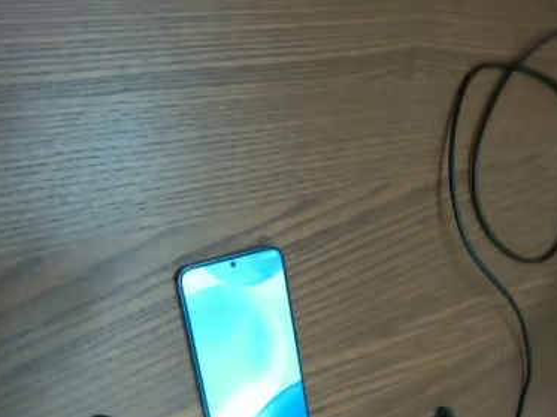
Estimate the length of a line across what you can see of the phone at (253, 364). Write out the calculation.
Actual span ~ 7.5 cm
Edges: (197, 376), (299, 355)
Span in the image = sqrt((299 - 197)**2 + (376 - 355)**2) = 104 px
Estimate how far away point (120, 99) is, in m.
0.281
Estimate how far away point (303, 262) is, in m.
0.354
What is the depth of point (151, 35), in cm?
28.5
